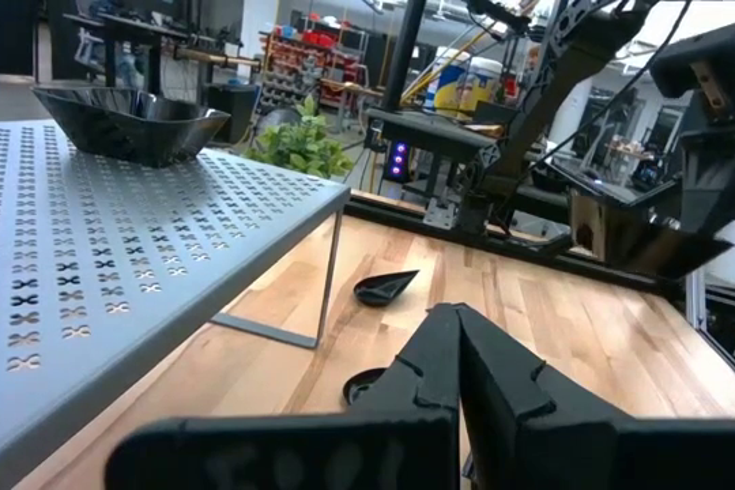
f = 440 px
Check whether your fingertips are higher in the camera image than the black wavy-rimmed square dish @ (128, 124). No.
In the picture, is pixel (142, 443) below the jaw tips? Yes.
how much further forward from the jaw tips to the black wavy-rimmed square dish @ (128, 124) Roughly 195 millimeters.
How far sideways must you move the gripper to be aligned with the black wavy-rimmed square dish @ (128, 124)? From here, 200 millimeters left.
